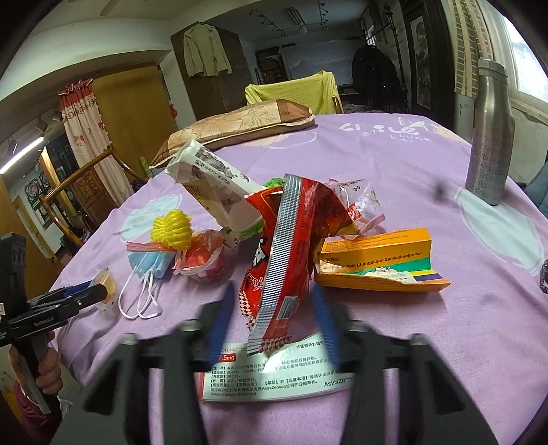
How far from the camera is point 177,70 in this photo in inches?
69.73

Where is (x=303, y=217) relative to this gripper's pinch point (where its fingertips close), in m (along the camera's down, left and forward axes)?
(-0.045, -0.015, -0.012)

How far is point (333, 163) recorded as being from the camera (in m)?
0.357

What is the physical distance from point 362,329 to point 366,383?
2.8 cm

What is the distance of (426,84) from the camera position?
1.067 meters

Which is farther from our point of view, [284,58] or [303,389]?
[284,58]

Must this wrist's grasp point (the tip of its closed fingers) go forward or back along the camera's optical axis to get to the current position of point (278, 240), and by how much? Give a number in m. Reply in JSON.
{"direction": "back", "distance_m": 0.019}

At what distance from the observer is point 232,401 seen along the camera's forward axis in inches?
3.72

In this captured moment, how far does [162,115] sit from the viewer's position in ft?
6.556

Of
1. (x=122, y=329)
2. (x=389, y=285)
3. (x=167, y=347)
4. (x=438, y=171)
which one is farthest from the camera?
(x=438, y=171)

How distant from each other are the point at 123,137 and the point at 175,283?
7.232 feet

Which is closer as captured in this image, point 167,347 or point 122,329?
point 167,347

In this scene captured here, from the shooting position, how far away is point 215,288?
19.8 cm

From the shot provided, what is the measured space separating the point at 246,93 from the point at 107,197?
1.059 metres

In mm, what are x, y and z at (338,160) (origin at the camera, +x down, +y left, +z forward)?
(-136, -118, 365)

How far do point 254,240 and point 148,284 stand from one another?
141mm

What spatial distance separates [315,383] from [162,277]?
8.11 inches

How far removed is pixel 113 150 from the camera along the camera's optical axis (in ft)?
2.960

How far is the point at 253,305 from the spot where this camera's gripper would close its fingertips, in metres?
0.027

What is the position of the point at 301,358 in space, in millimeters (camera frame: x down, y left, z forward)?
(75, -16, 110)

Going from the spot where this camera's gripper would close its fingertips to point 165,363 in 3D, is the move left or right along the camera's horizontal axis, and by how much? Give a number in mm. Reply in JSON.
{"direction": "left", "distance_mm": 37}

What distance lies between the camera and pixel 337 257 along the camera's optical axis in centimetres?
17.9

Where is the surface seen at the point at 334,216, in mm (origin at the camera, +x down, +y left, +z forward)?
(-11, -39, 136)

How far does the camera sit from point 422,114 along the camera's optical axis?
1.316 meters

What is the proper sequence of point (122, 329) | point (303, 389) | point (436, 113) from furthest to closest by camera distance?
point (436, 113)
point (122, 329)
point (303, 389)

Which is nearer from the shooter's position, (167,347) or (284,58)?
(167,347)

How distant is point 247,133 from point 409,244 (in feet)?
1.987
